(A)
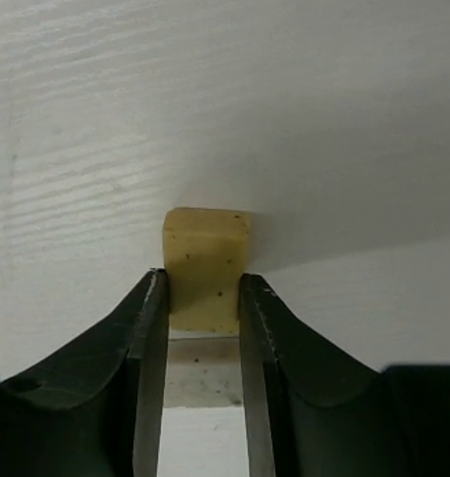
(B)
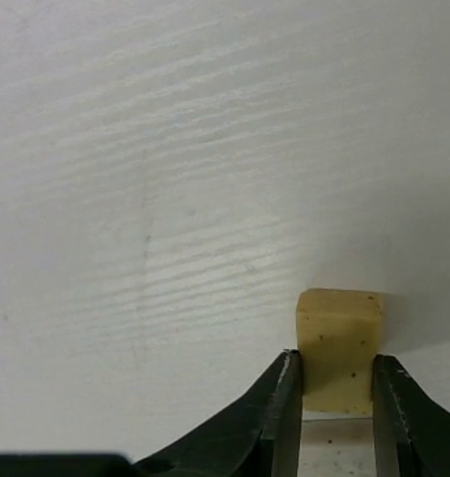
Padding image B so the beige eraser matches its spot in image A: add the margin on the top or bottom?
Bottom.

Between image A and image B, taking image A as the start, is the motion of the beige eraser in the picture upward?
No.

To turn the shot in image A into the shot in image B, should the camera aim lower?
No.

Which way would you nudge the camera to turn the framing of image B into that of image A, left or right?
Right.

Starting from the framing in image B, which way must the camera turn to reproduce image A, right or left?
Right.

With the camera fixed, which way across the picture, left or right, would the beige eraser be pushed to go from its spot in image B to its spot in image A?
Left.

